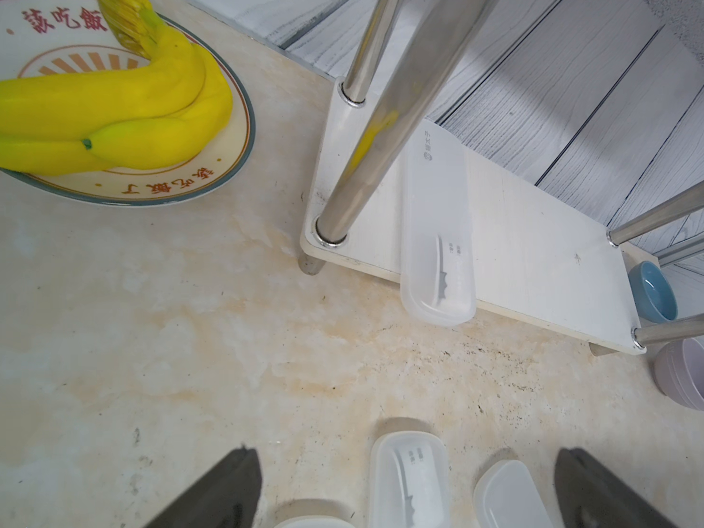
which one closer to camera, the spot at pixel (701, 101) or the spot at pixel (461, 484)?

The spot at pixel (461, 484).

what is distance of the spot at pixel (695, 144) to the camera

18.3 inches.

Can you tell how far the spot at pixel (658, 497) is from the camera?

15.3 inches.

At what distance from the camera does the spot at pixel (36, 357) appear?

9.2 inches.

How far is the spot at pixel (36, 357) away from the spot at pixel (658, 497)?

27.9 inches.

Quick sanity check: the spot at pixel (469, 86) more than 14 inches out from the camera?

Yes.

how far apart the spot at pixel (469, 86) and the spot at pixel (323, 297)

14.0 inches.

